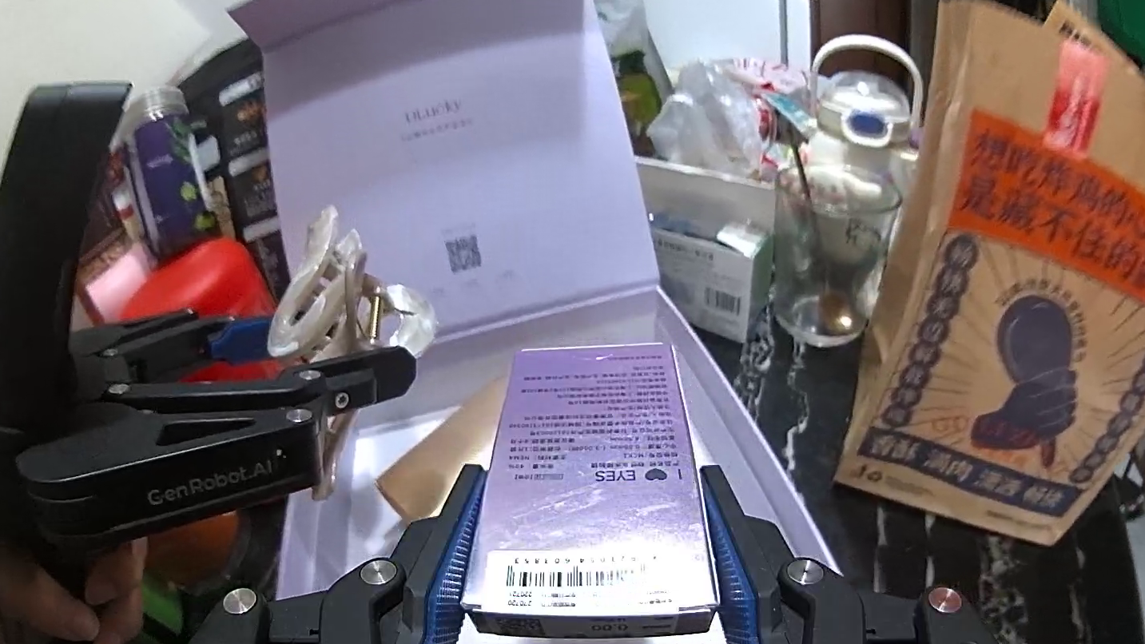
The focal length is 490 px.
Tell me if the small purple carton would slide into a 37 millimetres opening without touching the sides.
No
